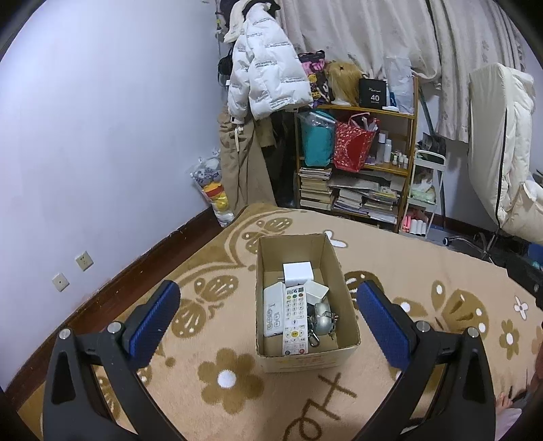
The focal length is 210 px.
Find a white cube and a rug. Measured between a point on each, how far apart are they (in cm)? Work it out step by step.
White cube: at (297, 273), depth ≈ 43.5 cm
Rug: at (390, 257), depth ≈ 49.0 cm
Offset across the image ≈ 26.6 cm
Depth offset = 49.0 − 43.5 = 5.5 cm
Total distance = √(offset across the image² + depth offset²) = √(26.6² + 5.5²) = 27.2 cm
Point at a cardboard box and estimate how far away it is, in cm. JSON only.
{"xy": [307, 359], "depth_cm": 24.2}
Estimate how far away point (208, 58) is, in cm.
108.8
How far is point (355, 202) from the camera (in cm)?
122.3
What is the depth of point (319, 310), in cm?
33.8
